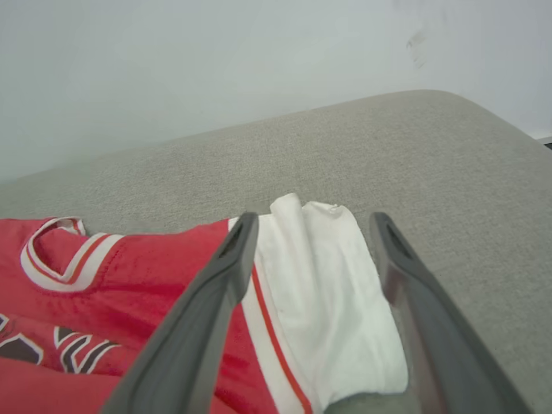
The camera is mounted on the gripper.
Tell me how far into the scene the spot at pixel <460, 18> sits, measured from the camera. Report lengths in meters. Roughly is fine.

~0.47 m.

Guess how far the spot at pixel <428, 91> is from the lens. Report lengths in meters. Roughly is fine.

~0.40 m.

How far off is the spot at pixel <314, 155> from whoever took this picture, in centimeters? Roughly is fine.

~29 cm.

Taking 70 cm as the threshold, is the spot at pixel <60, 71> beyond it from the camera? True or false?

False.

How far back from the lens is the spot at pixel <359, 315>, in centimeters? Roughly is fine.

~16 cm.

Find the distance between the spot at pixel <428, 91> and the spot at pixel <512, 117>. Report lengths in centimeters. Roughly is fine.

~41 cm.

